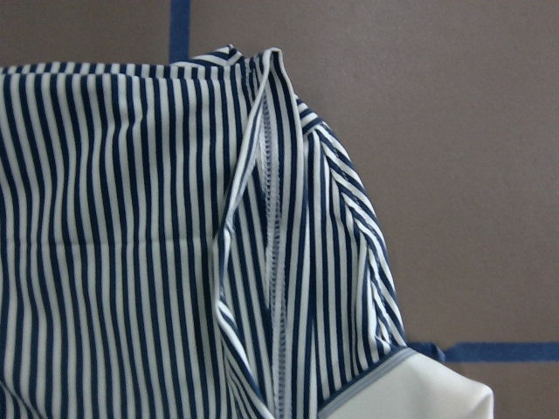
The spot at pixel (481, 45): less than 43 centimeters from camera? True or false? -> true
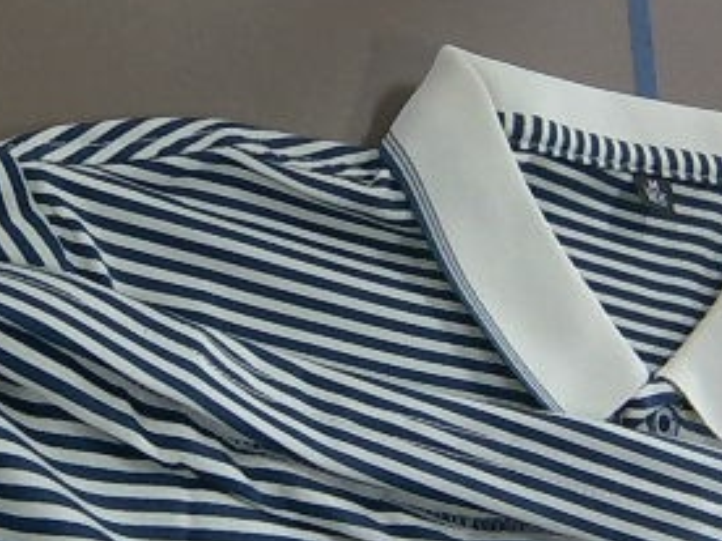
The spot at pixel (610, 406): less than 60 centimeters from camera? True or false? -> true
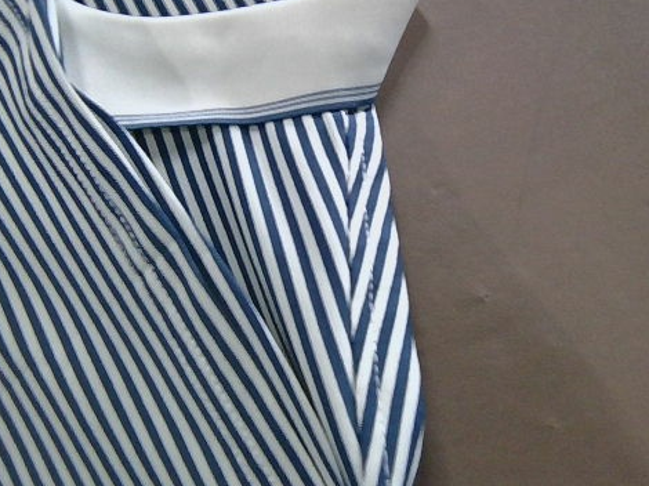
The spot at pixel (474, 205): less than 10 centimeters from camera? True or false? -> false
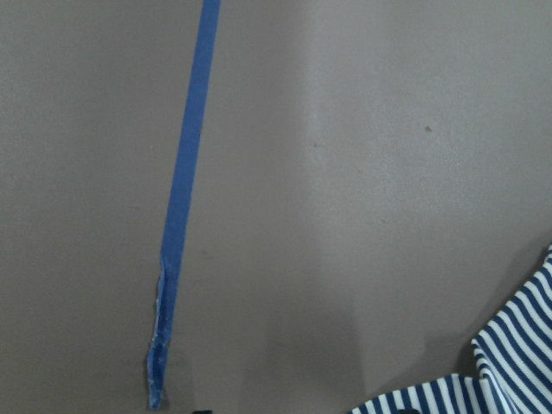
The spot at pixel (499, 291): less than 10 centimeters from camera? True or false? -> false
